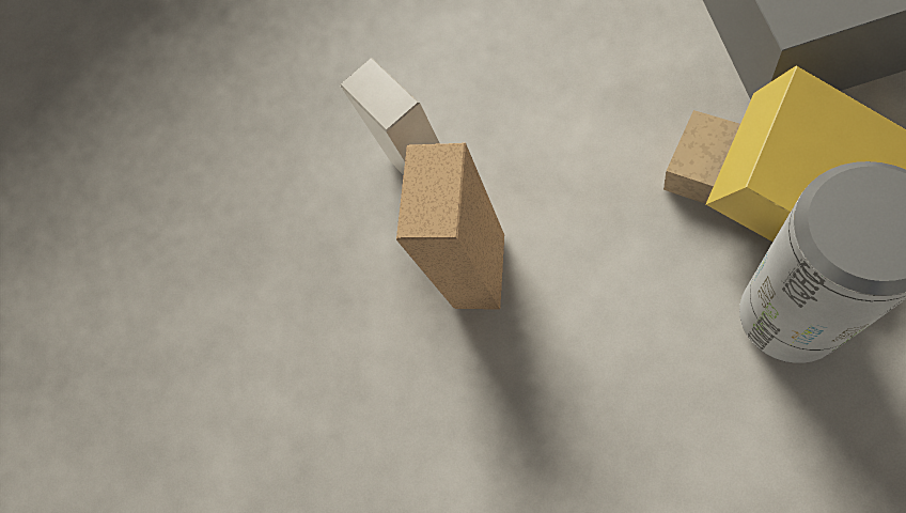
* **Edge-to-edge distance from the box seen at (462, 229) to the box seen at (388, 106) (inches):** 1.2 inches
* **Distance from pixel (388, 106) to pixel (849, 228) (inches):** 8.8 inches
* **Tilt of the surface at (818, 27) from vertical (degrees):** 90 deg
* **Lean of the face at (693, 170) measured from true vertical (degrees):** 90 deg
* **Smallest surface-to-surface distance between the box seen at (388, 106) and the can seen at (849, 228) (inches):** 7.3 inches
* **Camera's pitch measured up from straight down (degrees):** 24 deg
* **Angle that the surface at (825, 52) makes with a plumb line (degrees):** 0 deg
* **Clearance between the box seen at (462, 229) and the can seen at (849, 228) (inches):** 5.2 inches
